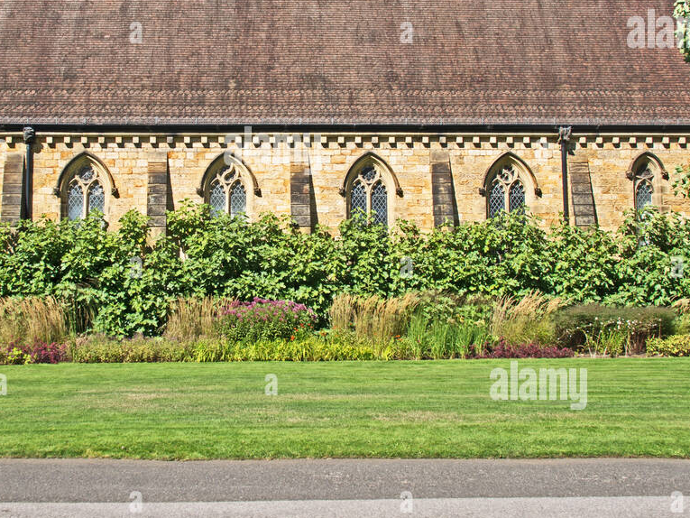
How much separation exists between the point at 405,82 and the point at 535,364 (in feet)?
36.5

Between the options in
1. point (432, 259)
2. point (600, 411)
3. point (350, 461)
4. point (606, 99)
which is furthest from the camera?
point (606, 99)

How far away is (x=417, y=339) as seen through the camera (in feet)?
61.9

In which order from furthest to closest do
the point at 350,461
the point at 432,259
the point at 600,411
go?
the point at 432,259 → the point at 600,411 → the point at 350,461

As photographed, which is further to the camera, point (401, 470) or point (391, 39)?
point (391, 39)

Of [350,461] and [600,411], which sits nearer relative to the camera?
[350,461]

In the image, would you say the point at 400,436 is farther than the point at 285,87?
No

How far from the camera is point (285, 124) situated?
24351 millimetres

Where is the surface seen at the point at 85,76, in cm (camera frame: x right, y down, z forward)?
(-742, -521, 2480)

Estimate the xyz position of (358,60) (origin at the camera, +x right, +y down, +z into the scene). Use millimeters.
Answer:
(401, -5822, 26089)

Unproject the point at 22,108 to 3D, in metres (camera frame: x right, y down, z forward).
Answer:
(-8.92, -4.13, 23.91)

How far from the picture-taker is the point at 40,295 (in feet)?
64.2

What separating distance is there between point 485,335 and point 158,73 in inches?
483

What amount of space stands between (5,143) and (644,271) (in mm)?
16807

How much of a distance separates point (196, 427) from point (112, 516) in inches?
134

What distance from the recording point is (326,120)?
24591 millimetres

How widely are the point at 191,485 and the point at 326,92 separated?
61.6 ft

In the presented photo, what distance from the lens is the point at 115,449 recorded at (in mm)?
8820

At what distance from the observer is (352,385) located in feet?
46.0

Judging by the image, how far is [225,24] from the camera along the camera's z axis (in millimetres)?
26348

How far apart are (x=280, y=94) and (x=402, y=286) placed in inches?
284

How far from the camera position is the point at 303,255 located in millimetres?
20759

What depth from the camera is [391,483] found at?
7.82m
